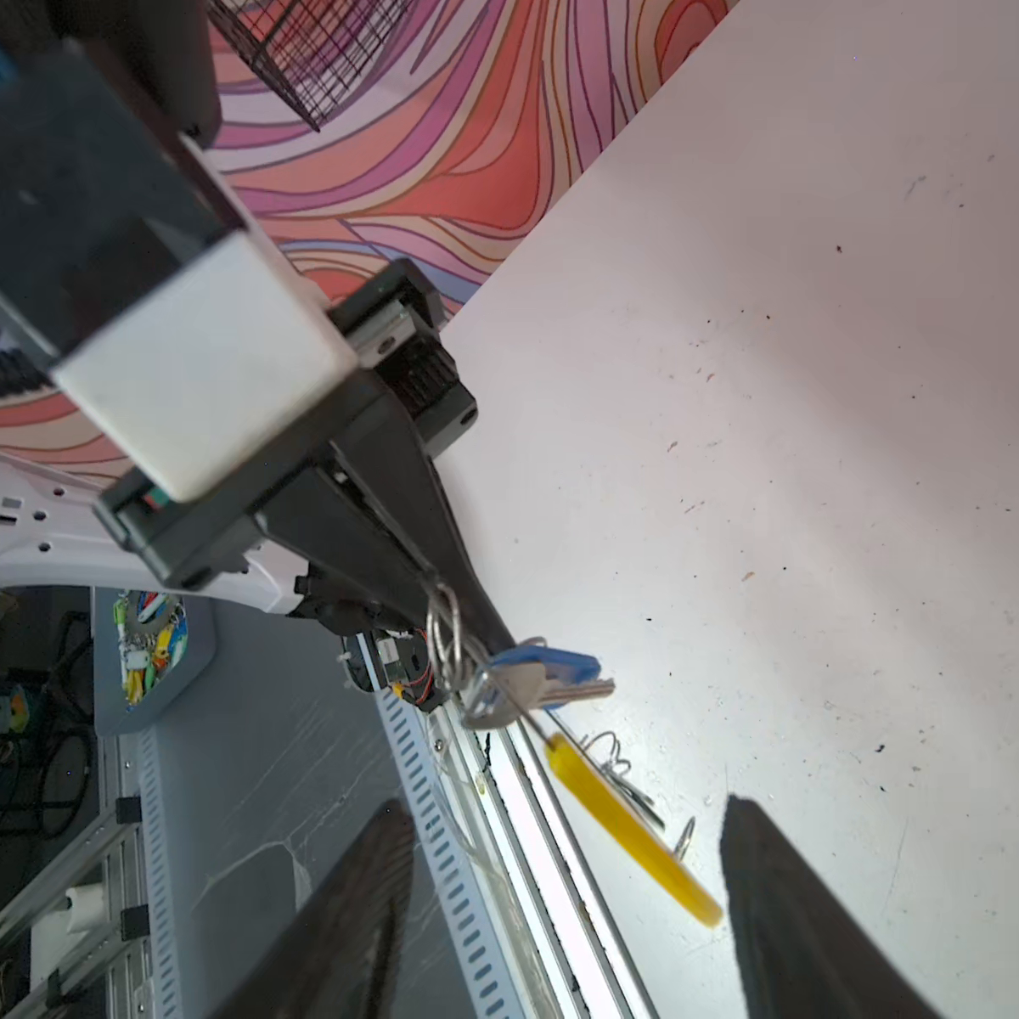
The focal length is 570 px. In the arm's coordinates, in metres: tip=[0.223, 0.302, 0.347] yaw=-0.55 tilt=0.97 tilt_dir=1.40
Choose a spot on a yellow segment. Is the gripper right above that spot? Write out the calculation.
Yellow segment: at (631, 829)
Where the gripper would land: (609, 821)
Gap right in the picture ≈ 0.002 m
Gap up in the picture ≈ -0.001 m
Picture right, in the arm's axes = (cos(yaw), sin(yaw)) = (cos(-0.55), sin(-0.55)) = (0.853, -0.523)
Picture up, in the arm's axes = (-sin(yaw), cos(yaw)) = (0.523, 0.853)
Move = gap right * picture right + gap up * picture up = 0.002 * (0.853, -0.523) + (-0.001) * (0.523, 0.853) = (0.001, -0.002) m
Target = tip + move = (0.223, 0.302) + (0.001, -0.002) = (0.224, 0.300) m
Length of the move = sqrt(0.001^2 + (-0.002)^2) = 0.002 m
Lined up (within 0.02 m)? 0.002 < 0.02, so yes
